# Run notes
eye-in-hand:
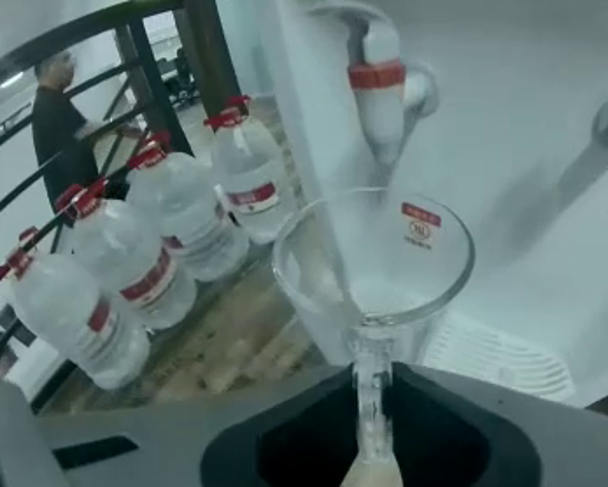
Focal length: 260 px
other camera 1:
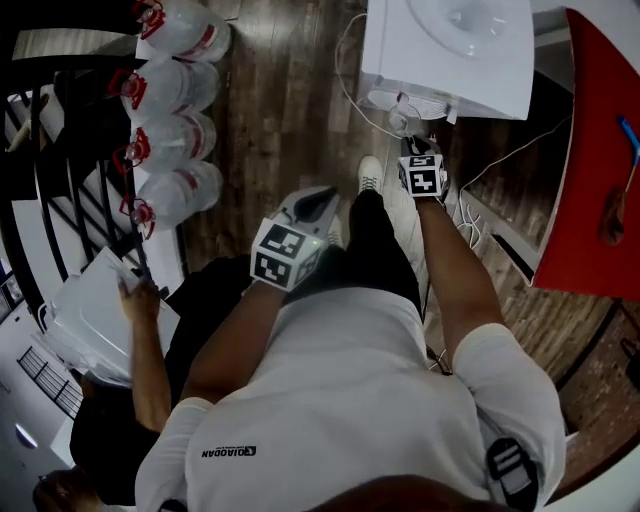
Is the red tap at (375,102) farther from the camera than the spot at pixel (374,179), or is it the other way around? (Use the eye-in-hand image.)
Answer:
The spot at pixel (374,179)
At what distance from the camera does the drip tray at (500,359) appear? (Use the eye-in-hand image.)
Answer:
18.9 cm
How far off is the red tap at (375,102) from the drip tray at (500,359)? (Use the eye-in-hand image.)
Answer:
24.3 cm
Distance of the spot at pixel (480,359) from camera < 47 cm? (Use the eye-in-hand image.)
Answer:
Yes
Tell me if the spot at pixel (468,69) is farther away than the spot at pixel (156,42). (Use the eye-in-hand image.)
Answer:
No
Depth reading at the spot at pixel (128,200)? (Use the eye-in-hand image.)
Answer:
72.9 cm
